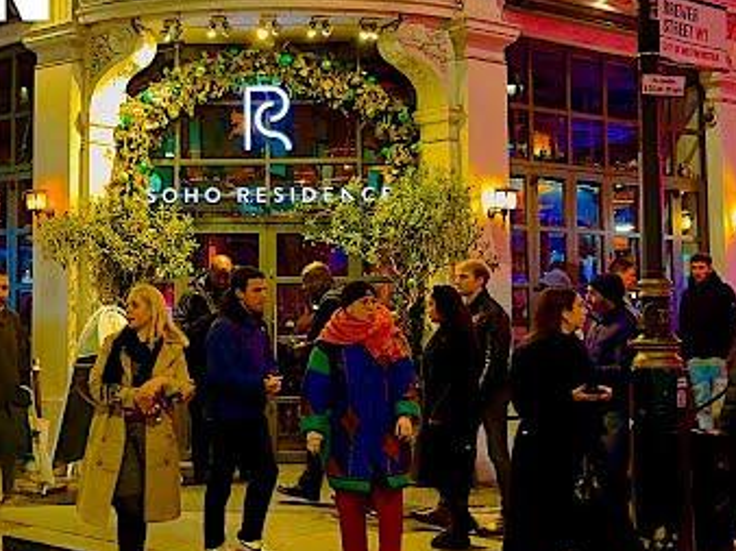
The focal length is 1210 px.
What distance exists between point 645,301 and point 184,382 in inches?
103

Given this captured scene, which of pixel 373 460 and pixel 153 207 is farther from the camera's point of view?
pixel 153 207

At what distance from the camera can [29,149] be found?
40.6ft

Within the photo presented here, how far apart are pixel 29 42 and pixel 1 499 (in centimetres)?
658

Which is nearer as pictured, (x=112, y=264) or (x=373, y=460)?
(x=373, y=460)

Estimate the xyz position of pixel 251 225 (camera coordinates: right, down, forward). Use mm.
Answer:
(-1120, -482, 11573)

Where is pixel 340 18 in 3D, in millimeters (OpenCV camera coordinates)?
(-252, -2367, 11119)

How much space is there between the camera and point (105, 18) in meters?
11.3

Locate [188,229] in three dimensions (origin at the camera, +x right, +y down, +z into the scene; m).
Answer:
(-1.61, -0.41, 10.74)

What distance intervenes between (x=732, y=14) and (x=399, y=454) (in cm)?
931

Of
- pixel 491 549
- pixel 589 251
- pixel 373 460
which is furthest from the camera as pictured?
pixel 589 251

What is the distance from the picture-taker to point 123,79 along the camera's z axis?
37.9ft

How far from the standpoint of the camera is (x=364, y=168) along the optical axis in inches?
460

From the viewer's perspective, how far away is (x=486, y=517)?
28.8ft

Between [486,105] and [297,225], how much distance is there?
2.14 metres

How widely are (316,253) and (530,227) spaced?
232 centimetres

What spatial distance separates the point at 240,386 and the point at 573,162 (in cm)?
692

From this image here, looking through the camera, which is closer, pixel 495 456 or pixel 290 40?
pixel 495 456

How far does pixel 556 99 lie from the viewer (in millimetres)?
12851

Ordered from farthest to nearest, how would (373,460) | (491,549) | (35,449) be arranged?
(35,449), (491,549), (373,460)

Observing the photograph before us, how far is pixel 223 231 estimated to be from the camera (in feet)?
37.9

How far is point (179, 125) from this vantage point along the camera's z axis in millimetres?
11643

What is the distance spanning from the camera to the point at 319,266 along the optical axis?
9.13 m
